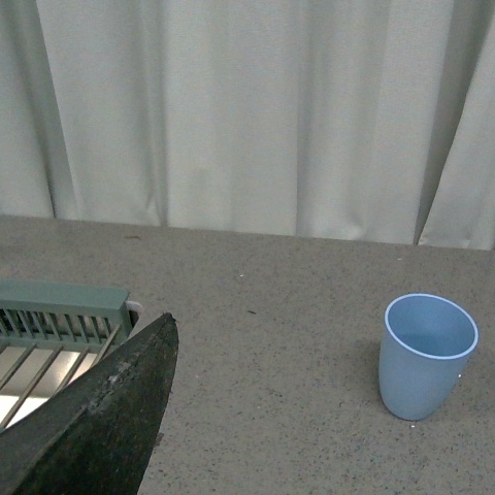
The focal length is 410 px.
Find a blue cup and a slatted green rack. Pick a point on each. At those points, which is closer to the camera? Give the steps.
Blue cup: pixel (424, 356), depth ≈ 32.2 cm
Slatted green rack: pixel (51, 315), depth ≈ 48.7 cm
Compare the depths: 32.2 < 48.7
Closer: blue cup
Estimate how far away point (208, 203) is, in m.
0.643
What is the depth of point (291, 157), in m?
0.585
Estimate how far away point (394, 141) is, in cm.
56.2
